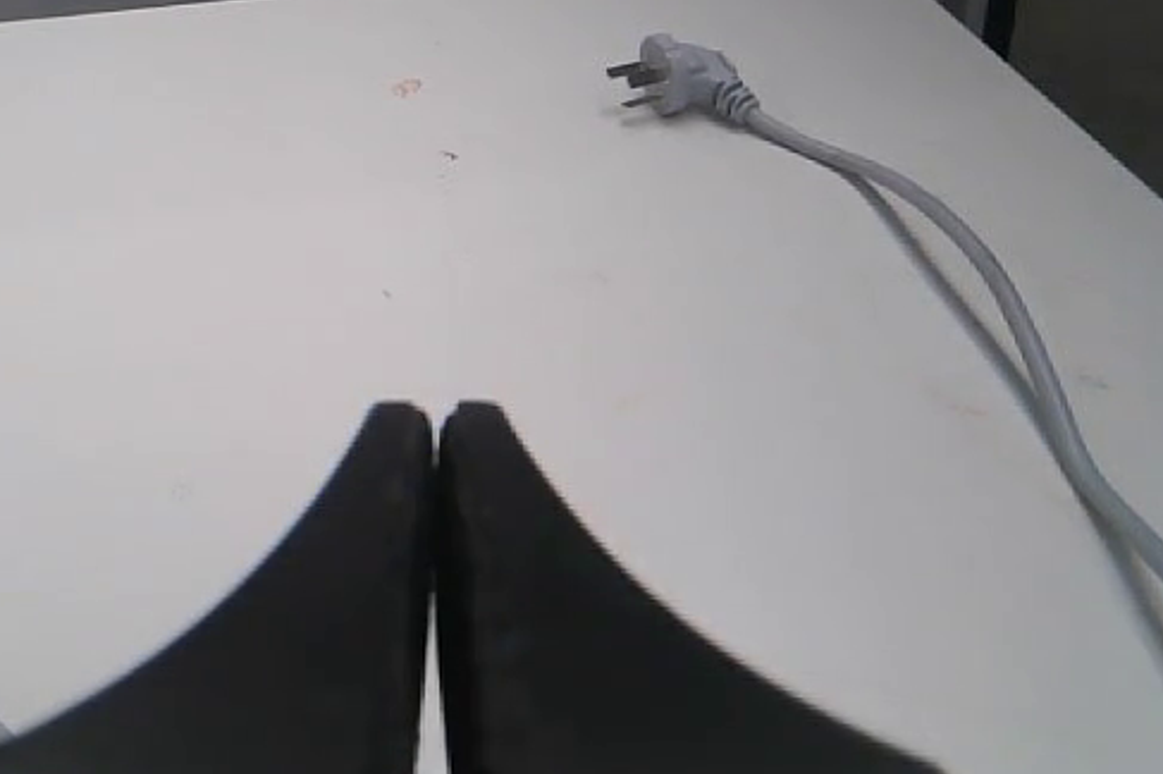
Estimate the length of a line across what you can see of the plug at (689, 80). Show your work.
Physical size ~ 5.8 cm
Endpoints: (623, 64), (755, 97)
Size in pixels = sqrt((755 - 623)**2 + (97 - 64)**2) = 136 px
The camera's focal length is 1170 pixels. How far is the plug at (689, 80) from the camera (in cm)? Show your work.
Depth = focal length * physical size / size in pixels = 1170 * 5.8 / 136 = 49.9 cm
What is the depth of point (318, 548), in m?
0.086
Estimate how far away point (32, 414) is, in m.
0.391
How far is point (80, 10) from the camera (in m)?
0.948
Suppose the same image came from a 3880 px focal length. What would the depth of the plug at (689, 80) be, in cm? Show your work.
Depth = focal length * physical size / size in pixels = 3880 * 5.8 / 136 = 165.5 cm
